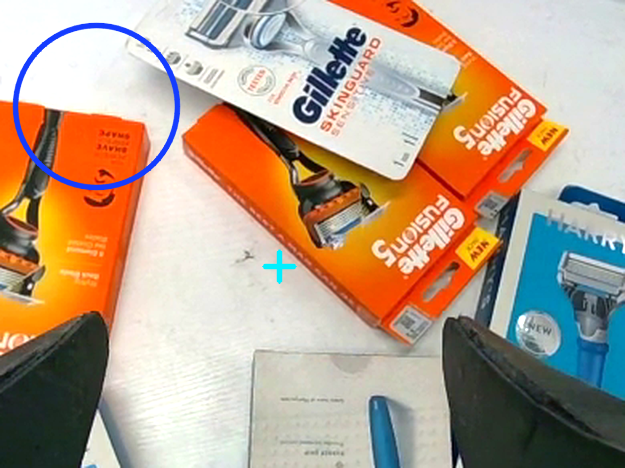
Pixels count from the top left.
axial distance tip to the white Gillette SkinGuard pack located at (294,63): 10.7 inches
